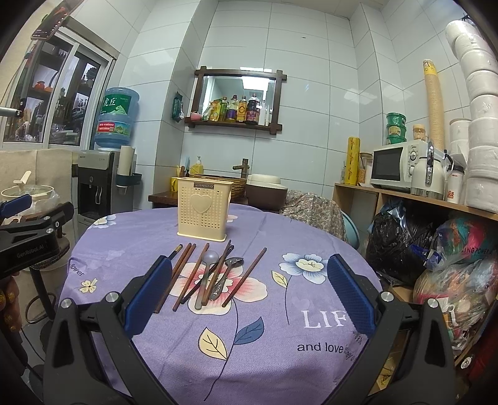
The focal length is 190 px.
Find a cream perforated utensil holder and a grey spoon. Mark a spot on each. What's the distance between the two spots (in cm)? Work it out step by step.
Cream perforated utensil holder: at (204, 212), depth ≈ 48.1 cm
Grey spoon: at (210, 257), depth ≈ 37.0 cm
Difference in the image plane ≈ 9.2 cm
Depth difference = 48.1 - 37.0 = 11.1 cm
Distance = sqrt(difference in the image plane^2 + depth difference^2) = sqrt(9.2^2 + 11.1^2) = 14.4 cm
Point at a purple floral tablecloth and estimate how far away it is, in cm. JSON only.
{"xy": [280, 327], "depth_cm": 20.7}
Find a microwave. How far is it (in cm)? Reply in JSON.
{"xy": [392, 167], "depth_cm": 83.4}
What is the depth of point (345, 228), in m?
1.154
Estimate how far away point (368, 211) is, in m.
1.187
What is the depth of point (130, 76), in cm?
101.9
